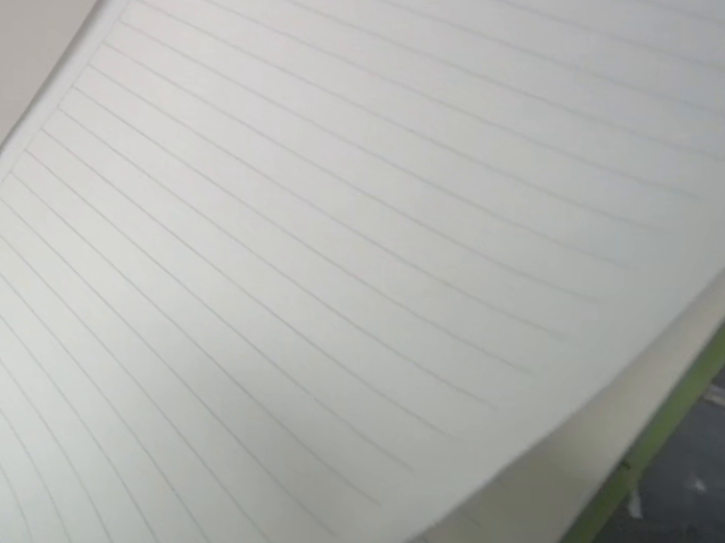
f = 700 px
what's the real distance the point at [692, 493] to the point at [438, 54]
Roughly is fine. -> 4 inches
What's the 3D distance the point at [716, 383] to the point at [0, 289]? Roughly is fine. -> 6 inches
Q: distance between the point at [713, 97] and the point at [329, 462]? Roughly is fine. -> 4 inches
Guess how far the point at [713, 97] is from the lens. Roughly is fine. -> 6 inches
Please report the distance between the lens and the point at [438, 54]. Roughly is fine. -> 7 inches
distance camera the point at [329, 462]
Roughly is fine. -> 6 inches
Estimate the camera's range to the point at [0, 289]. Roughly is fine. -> 7 inches
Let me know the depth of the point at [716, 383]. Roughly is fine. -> 6 inches
